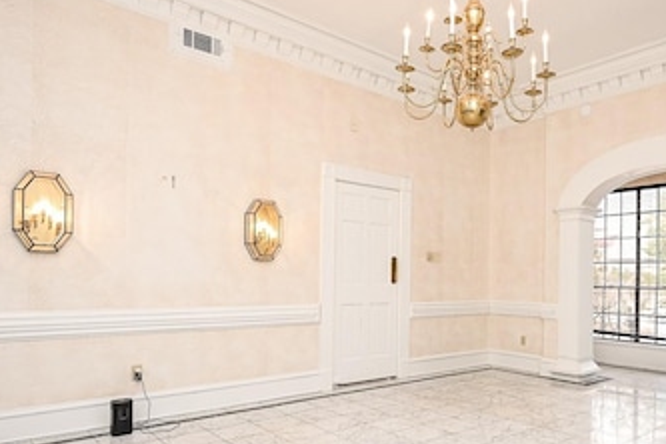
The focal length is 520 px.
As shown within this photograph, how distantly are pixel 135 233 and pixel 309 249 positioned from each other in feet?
5.59

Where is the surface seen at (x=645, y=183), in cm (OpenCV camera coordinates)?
(499, -65, 749)

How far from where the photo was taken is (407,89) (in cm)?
321

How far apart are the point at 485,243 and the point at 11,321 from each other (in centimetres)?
558

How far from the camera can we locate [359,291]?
6252 mm

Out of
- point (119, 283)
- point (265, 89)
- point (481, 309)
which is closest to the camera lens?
point (119, 283)

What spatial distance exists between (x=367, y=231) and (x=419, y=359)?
1.84m

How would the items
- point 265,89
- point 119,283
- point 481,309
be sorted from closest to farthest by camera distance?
point 119,283, point 265,89, point 481,309

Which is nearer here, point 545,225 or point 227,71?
point 227,71

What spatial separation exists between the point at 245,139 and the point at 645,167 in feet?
14.8

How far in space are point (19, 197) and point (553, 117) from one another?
591cm

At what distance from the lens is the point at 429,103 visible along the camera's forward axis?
22.8ft

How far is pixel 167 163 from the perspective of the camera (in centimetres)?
524

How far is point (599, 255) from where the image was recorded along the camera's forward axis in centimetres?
815

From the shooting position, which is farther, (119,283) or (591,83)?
(591,83)

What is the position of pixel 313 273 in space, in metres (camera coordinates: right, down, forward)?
(-0.16, 0.59, 5.92)

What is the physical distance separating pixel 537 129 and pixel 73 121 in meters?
5.40

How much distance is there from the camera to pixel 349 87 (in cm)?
642

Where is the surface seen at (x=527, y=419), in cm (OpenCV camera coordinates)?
(185, 188, 447)

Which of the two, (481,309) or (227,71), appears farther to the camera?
(481,309)

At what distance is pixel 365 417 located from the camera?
4803mm

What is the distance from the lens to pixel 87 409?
467 centimetres

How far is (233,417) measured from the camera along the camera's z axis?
5.02 meters
